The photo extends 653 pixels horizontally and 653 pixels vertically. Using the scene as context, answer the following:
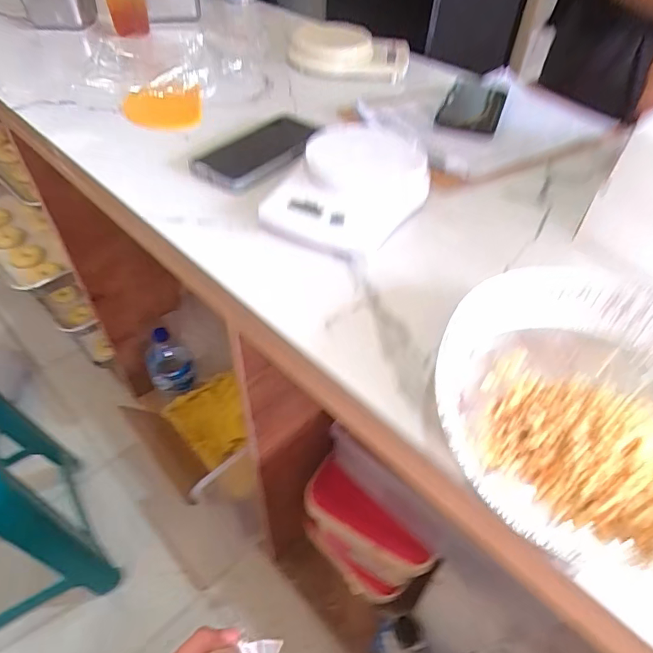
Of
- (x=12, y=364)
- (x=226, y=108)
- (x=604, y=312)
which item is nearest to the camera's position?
(x=604, y=312)

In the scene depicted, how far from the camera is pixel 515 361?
349 millimetres

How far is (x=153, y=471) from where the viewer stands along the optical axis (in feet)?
3.675

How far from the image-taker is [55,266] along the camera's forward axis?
0.943 metres

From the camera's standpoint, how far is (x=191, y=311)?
99.5 cm

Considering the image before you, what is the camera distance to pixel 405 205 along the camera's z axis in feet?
1.577

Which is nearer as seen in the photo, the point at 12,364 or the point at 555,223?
the point at 555,223

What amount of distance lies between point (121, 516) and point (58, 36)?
0.999m

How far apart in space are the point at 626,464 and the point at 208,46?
0.819 metres

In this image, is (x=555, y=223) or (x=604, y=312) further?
(x=555, y=223)

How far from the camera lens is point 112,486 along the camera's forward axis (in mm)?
1121

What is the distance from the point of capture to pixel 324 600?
87.9cm

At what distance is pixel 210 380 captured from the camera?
3.163ft

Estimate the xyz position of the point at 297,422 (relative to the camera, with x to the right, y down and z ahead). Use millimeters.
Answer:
(-39, 129, 630)

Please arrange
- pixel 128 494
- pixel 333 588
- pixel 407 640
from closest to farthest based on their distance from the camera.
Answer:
pixel 407 640
pixel 333 588
pixel 128 494

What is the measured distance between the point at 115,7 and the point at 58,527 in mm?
937

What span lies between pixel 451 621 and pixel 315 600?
0.293 metres

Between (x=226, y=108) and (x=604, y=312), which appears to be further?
(x=226, y=108)

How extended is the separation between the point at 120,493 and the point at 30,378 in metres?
0.447

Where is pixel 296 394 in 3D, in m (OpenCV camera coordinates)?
(-0.037, 0.086, 0.597)

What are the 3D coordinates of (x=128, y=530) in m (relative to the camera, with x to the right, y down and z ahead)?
(-0.444, 0.459, 1.064)

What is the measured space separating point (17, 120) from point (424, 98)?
541 mm

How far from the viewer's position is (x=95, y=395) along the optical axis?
4.343ft
